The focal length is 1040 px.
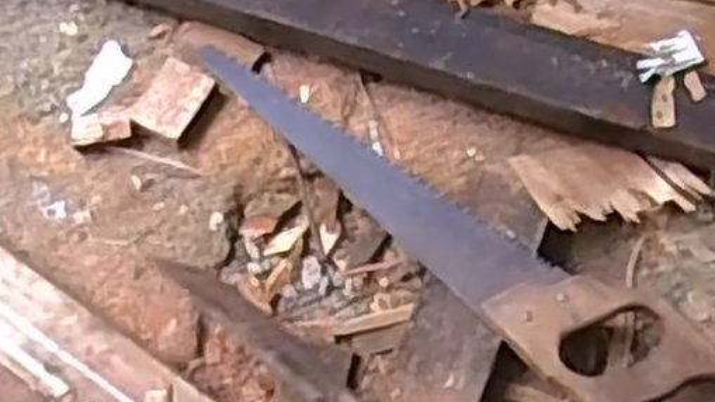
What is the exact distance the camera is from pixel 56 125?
79.7 cm

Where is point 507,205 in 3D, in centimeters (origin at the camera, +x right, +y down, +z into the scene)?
(10.4, 0.3, 70.8)

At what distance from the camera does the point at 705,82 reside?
2.326ft

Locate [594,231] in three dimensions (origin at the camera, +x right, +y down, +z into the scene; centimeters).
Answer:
(16.6, 2.1, 71.6)

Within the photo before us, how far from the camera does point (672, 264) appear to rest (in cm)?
73.0

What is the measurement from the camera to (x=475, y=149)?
76.5 cm

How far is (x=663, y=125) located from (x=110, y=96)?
1.339 feet

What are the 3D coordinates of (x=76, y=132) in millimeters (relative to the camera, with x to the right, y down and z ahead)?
(-207, -51, 782)

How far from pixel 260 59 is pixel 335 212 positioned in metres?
0.130

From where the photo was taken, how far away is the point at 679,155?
71.0 cm

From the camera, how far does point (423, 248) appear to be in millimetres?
696

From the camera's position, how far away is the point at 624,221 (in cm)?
71.7

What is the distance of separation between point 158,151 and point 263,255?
11.1cm

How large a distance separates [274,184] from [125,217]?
4.35 inches

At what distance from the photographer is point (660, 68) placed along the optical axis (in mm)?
706

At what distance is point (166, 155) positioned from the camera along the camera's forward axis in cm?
78.3

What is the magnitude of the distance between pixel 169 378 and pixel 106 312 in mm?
78

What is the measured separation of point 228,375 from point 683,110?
37.4 centimetres
